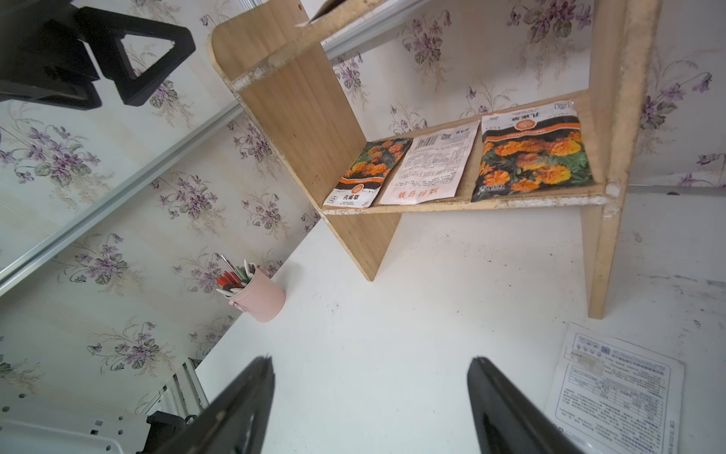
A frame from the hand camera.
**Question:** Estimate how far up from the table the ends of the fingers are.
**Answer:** approximately 33.3 centimetres

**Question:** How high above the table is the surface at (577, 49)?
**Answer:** approximately 21.3 centimetres

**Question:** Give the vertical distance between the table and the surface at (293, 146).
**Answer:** approximately 31.9 centimetres

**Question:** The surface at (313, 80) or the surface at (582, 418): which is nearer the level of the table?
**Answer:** the surface at (582, 418)

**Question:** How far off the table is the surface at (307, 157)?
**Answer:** approximately 29.0 centimetres

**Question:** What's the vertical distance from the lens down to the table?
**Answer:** approximately 42.4 centimetres

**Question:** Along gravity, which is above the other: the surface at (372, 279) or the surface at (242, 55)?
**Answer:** the surface at (242, 55)

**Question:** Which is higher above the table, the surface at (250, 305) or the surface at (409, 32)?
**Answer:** the surface at (409, 32)

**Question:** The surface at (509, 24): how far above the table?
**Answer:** approximately 28.1 centimetres

